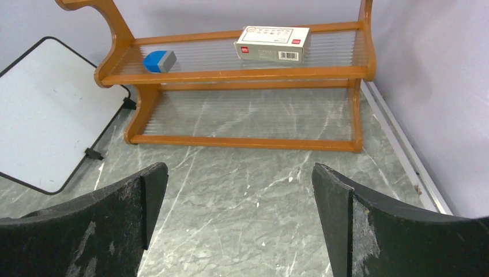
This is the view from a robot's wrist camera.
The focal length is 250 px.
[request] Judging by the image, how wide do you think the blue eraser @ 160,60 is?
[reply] 57 mm wide.
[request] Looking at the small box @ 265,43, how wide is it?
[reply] roughly 60 mm
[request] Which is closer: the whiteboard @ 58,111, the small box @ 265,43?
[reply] It's the small box.
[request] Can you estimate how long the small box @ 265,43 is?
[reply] Probably 121 mm.
